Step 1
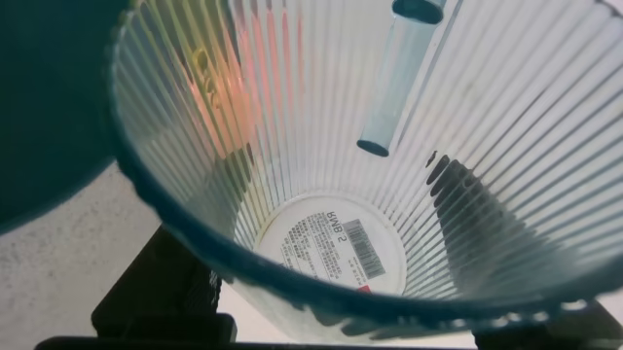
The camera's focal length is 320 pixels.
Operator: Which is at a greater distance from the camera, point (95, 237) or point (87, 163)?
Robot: Point (95, 237)
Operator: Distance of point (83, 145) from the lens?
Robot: 0.124 m
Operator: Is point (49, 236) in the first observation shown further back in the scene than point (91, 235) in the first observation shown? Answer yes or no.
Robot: No
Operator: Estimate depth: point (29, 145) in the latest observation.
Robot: 0.117 m
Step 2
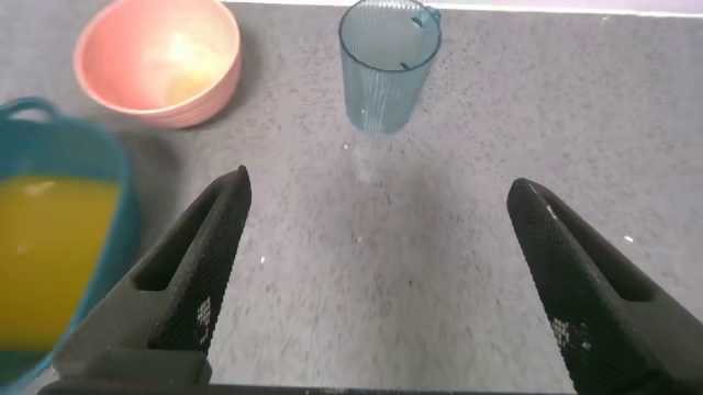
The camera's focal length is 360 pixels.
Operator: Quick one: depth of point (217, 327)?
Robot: 0.309 m
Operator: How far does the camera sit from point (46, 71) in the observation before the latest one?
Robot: 0.125 m
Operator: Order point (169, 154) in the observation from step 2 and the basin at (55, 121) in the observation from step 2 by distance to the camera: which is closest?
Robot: The basin at (55, 121) in the observation from step 2
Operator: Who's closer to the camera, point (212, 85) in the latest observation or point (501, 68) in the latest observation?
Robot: Point (212, 85) in the latest observation
